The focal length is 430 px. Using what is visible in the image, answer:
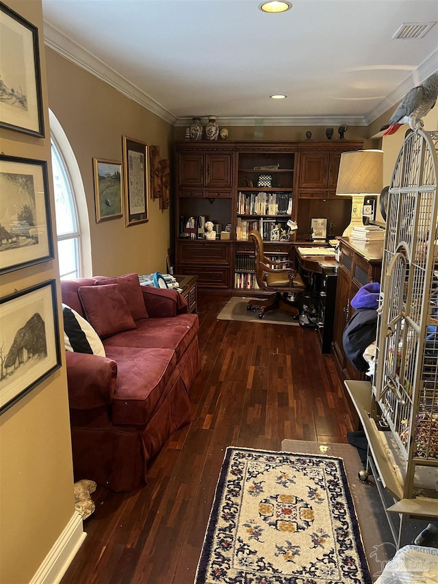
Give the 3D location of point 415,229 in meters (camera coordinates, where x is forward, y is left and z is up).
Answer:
(1.54, -0.70, 0.22)

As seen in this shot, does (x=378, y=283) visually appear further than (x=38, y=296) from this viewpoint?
Yes

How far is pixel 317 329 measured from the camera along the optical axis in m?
4.77

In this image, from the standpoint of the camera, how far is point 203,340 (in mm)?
4395

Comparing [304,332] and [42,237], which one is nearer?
[42,237]

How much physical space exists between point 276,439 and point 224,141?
4.40 metres

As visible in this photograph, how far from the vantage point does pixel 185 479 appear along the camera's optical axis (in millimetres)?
2270

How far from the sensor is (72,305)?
284 centimetres

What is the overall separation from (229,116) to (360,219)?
2.73 meters

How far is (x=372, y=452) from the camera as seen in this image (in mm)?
1731

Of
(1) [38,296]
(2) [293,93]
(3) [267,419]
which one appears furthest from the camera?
(2) [293,93]

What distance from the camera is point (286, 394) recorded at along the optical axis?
128 inches

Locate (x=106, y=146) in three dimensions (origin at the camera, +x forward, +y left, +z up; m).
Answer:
(3.81, 1.00, 1.29)

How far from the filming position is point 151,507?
206 cm

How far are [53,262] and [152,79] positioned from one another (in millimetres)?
3060

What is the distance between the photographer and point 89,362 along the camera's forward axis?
2.14 m

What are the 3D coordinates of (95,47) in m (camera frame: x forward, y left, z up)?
(3.14, 0.90, 1.78)

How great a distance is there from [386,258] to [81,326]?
64.0 inches

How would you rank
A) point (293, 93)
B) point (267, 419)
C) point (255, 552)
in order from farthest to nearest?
1. point (293, 93)
2. point (267, 419)
3. point (255, 552)

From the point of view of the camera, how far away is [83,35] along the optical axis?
9.55 feet

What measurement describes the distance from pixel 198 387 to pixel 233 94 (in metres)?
3.13

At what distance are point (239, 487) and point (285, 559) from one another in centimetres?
47
